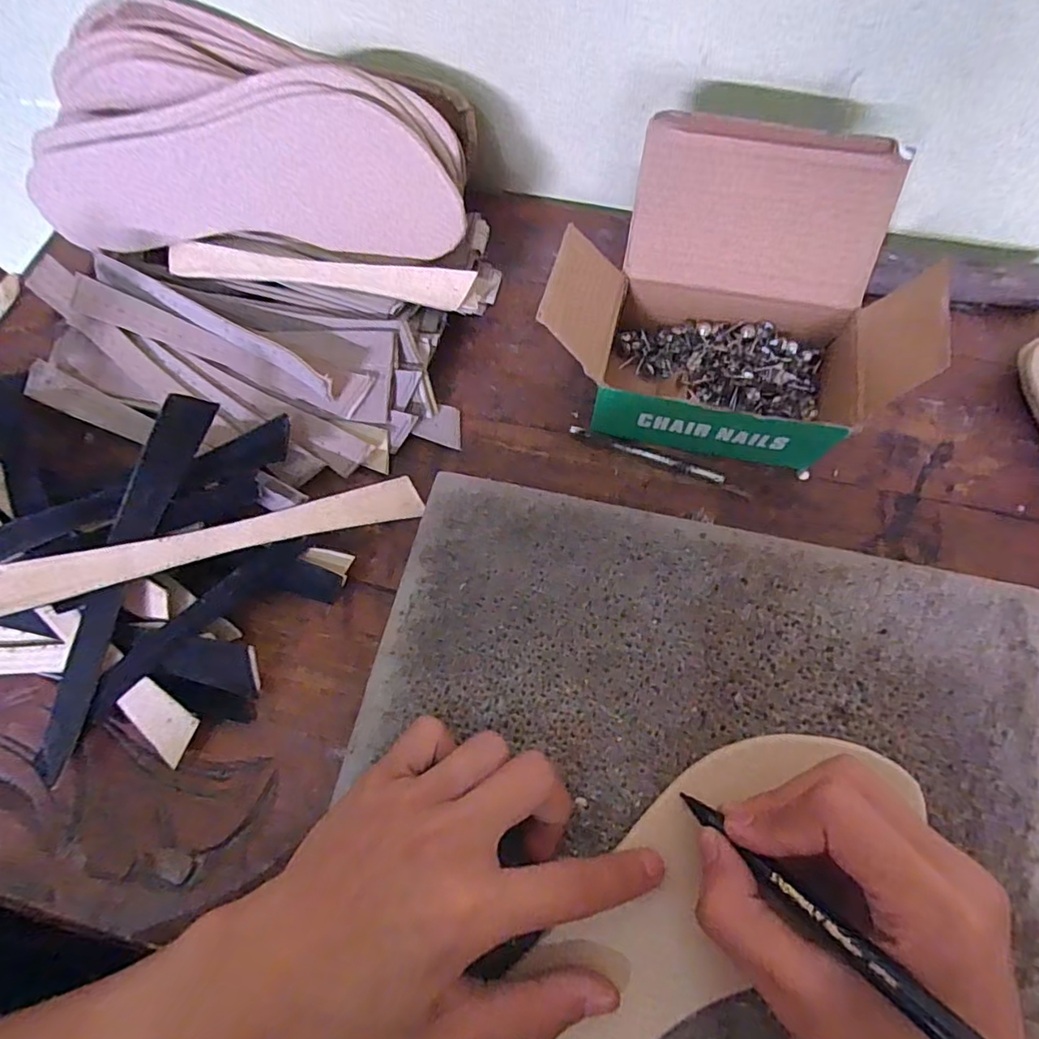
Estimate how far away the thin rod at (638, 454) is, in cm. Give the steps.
Endpoints: (569, 430), (725, 480)
Real span ≈ 8.9 cm
Span in the image = √((725 - 569)² + (480 - 430)²) = 164 px
Focal length ≈ 580 px
Distance from the camera = focal length × real span / span in the image = 580 × 8.9 / 164 = 31.5 cm
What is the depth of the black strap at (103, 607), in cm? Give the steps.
Endpoints: (194, 398), (39, 776)
Real span ≈ 19.0 cm
Span in the image = √((194 - 39)² + (776 - 398)²) = 409 px
Distance from the camera = focal length × real span / span in the image = 580 × 19.0 / 409 = 26.9 cm
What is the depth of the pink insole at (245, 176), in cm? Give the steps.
Endpoints: (32, 155), (466, 168)
Real span ≈ 24.0 cm
Span in the image = √((466 - 32)² + (168 - 155)²) = 434 px
Distance from the camera = focal length × real span / span in the image = 580 × 24.0 / 434 = 32.1 cm
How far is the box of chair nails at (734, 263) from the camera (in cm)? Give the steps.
Endpoints: (537, 306), (949, 303)
Real span ≈ 20.1 cm
Span in the image = √((949 - 537)² + (306 - 303)²) = 412 px
Distance from the camera = focal length × real span / span in the image = 580 × 20.1 / 412 = 28.3 cm
